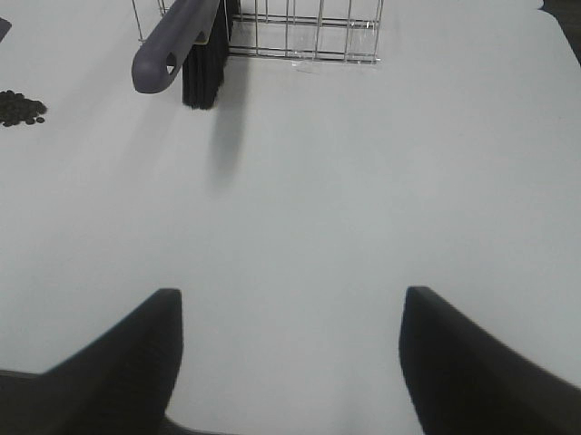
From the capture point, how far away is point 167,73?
0.34m

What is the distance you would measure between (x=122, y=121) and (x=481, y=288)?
0.39 meters

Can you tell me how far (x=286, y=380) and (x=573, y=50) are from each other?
1.828 ft

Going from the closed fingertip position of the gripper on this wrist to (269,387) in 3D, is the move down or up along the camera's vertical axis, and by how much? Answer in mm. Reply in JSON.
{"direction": "down", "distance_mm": 101}

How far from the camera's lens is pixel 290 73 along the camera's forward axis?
0.55 meters

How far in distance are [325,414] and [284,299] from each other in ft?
0.29

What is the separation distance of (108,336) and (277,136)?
0.41m

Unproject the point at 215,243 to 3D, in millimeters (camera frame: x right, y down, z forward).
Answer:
(-66, 36, 397)

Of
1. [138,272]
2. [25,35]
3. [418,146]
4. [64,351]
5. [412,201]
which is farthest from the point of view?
[25,35]

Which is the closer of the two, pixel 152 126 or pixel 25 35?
pixel 152 126

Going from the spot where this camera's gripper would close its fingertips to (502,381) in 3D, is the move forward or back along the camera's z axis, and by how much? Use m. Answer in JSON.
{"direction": "back", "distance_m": 0.046}

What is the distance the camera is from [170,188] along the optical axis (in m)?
0.43

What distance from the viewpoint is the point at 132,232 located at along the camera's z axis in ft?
1.32

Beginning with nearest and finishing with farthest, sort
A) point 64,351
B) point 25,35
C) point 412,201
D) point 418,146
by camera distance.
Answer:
point 64,351 < point 412,201 < point 418,146 < point 25,35

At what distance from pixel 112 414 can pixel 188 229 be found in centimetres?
33.7

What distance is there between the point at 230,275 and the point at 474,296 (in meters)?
0.20

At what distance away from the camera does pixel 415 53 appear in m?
0.58

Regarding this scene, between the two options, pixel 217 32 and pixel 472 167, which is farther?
pixel 217 32

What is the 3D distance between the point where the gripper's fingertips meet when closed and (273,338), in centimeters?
23.7

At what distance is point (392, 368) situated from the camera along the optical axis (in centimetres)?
33.5

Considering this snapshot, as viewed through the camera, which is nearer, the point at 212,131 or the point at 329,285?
the point at 329,285

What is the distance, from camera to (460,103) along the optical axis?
1.710ft

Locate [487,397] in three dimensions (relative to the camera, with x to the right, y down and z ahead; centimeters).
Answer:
(3.2, 3.2, 7.6)

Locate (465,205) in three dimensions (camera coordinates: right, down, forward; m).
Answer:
(0.164, 0.003, 0.430)

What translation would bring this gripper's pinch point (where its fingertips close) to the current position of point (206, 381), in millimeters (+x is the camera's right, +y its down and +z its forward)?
(-60, 97, 206)

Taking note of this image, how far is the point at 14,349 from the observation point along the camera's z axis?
33.7cm

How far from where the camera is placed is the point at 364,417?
0.31 meters
